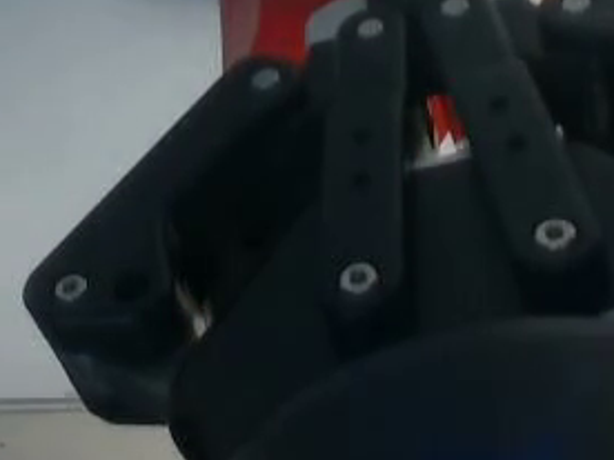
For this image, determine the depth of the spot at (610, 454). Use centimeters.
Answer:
About 11.0 centimeters from the camera.
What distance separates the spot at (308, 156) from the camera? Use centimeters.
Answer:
I'd say 18.9 centimeters.
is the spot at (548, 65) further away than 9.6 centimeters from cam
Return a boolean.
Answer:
True
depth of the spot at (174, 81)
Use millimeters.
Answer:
Around 363 millimeters.
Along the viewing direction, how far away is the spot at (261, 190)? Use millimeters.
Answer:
The camera is 187 millimeters from the spot at (261, 190).
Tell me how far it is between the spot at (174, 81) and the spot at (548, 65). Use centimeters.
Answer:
Close to 19.1 centimeters.
